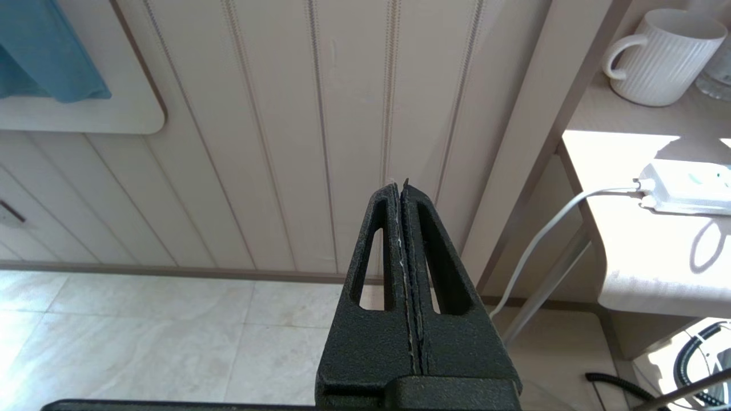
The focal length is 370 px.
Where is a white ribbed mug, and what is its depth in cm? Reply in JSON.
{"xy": [676, 39], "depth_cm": 44.0}
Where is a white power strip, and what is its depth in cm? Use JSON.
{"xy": [689, 189], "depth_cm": 37.0}
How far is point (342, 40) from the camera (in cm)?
61.2
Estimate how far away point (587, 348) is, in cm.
102.7
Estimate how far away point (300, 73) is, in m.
0.668
